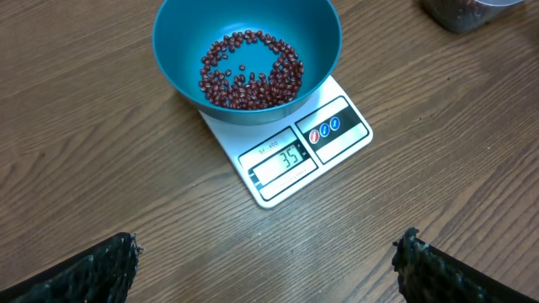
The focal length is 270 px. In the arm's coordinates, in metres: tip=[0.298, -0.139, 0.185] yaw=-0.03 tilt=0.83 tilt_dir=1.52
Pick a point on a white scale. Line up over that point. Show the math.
White scale: pixel (285, 151)
Spot straight below the gripper: (263, 255)
Gap right in the image ≈ 0.021 m
Gap up in the image ≈ 0.105 m
Image right, in the arm's axes = (cos(yaw), sin(yaw)) = (cos(-0.03), sin(-0.03)) = (1.000, -0.030)
Image up, in the arm's axes = (-sin(yaw), cos(yaw)) = (0.030, 1.000)
Move = gap right · image right + gap up · image up = 0.021 · (1.000, -0.030) + 0.105 · (0.030, 1.000) = (0.024, 0.104) m
New position = tip + move = (0.298, -0.139) + (0.024, 0.104) = (0.322, -0.035) m
Distance to move = √(0.024² + 0.104²) = 0.107 m
Lined up already (within 0.02 m)? 0.107 ≥ 0.02, so no
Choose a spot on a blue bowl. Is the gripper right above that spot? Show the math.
Blue bowl: pixel (194, 22)
Spot straight below the gripper: (263, 255)
Gap right in the image ≈ -0.077 m
Gap up in the image ≈ 0.225 m
Image right, in the arm's axes = (cos(yaw), sin(yaw)) = (cos(-0.03), sin(-0.03)) = (1.000, -0.030)
Image up, in the arm's axes = (-sin(yaw), cos(yaw)) = (0.030, 1.000)
Move = gap right · image right + gap up · image up = -0.077 · (1.000, -0.030) + 0.225 · (0.030, 1.000) = (-0.070, 0.227) m
New position = tip + move = (0.298, -0.139) + (-0.070, 0.227) = (0.228, 0.088) m
Distance to move = √((-0.070)² + 0.227²) = 0.238 m
Lined up (within 0.02 m)? 0.238 ≥ 0.02, so no
